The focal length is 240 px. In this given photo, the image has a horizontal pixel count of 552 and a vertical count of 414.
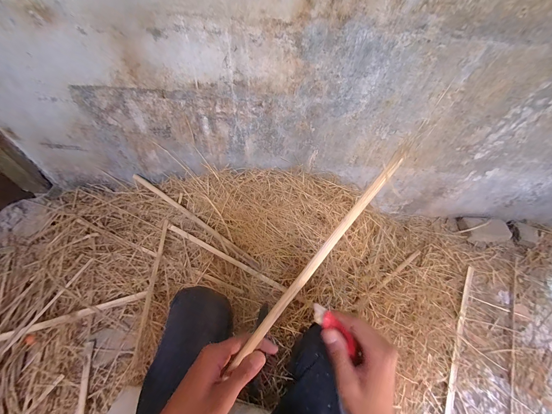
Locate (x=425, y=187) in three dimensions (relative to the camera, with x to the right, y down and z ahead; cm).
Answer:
(66.0, -8.7, 104.3)

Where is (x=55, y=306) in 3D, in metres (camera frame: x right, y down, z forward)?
(-0.791, 0.357, 0.848)

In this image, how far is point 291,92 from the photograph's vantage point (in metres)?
0.74

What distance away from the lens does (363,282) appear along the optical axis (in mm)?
886

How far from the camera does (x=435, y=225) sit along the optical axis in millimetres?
1177

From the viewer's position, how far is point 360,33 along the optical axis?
0.61 m

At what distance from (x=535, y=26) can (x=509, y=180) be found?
61.5 centimetres

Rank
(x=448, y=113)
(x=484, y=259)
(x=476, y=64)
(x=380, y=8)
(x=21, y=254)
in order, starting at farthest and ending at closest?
(x=484, y=259) > (x=21, y=254) > (x=448, y=113) > (x=476, y=64) > (x=380, y=8)

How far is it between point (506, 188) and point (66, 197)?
1957 mm

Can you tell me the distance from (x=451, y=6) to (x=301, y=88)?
15.28 inches

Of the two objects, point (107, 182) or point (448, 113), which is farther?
point (107, 182)

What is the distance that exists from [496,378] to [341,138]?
100.8cm

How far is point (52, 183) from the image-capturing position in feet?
3.75

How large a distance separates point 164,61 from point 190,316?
27.28 inches

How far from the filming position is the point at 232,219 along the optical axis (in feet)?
3.16

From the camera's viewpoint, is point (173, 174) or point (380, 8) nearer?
point (380, 8)

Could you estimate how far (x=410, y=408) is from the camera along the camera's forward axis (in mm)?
731

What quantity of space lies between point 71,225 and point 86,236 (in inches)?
4.12

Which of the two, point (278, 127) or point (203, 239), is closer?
point (278, 127)

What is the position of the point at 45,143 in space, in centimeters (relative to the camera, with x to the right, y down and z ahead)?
(-89.2, -24.6, 91.4)

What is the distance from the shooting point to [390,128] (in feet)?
2.72

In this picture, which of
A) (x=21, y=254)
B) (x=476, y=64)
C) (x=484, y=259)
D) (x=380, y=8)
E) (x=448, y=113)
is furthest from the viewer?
(x=484, y=259)

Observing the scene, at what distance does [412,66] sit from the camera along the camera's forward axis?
66.4 cm
